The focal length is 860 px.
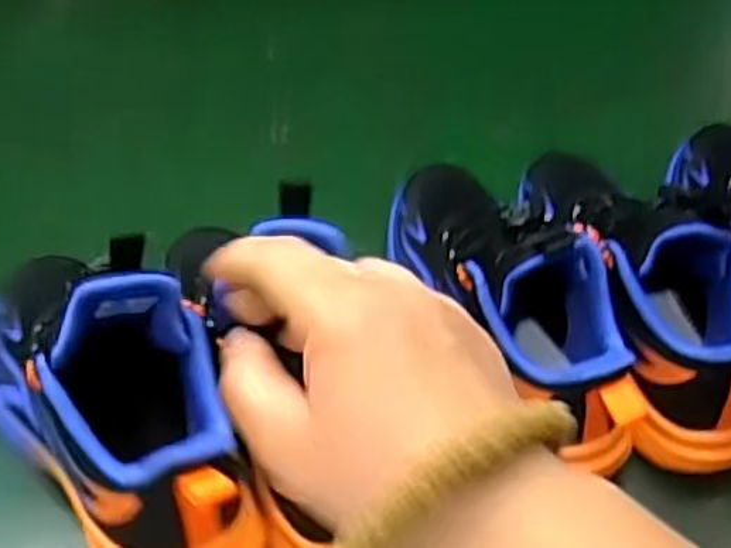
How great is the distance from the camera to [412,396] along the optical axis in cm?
21.2

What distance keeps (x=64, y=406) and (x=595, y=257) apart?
297 millimetres

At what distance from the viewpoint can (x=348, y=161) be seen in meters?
0.727

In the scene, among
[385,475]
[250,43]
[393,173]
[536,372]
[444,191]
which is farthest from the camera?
[250,43]

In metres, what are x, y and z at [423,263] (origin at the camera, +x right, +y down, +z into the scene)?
(0.039, -0.007, 0.582)

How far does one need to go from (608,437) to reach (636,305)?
0.250 feet

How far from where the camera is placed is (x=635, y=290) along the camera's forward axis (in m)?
0.489

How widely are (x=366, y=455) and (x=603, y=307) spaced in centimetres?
31.2

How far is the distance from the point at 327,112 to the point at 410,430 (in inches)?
23.55

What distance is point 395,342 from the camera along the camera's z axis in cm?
21.5

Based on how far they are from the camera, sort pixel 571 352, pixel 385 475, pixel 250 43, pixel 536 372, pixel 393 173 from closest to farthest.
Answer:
pixel 385 475
pixel 536 372
pixel 571 352
pixel 393 173
pixel 250 43

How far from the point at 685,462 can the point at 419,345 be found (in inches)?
13.62

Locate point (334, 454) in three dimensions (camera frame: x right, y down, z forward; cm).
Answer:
(-0.8, 4.4, 21.3)

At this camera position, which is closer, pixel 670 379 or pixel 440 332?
pixel 440 332

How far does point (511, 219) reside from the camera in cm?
48.7

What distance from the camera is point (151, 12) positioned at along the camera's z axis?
891 mm

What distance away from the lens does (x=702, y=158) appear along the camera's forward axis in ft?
2.099

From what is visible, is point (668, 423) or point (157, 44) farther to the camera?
point (157, 44)

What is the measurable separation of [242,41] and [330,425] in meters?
0.689

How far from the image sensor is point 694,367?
0.469 metres

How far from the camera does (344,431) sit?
0.213 metres

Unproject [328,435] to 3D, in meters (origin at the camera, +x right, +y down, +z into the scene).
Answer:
(-0.009, 0.040, 0.215)

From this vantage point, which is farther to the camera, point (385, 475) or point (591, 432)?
point (591, 432)
